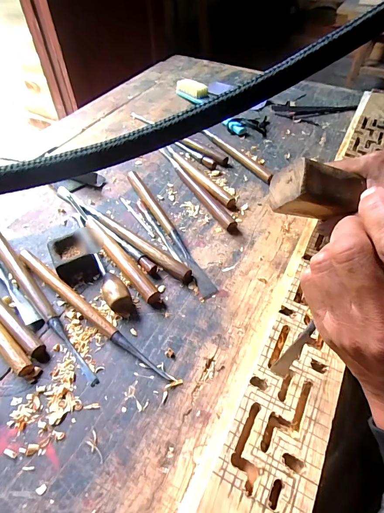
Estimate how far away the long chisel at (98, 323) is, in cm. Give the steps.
Edge pixels: (21, 251), (168, 381)
Real size ≈ 22.0 cm
Apparent size = √((168 − 21)² + (381 − 251)²) = 196 px
Focal length ≈ 300 px
Depth = focal length × real size / apparent size = 300 × 22.0 / 196 = 33.7 cm
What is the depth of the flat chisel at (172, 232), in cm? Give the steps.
Edge pixels: (128, 172), (211, 297)
Real size ≈ 20.7 cm
Apparent size = √((211 − 128)² + (297 − 172)²) = 150 px
Depth = focal length × real size / apparent size = 300 × 20.7 / 150 = 41.4 cm
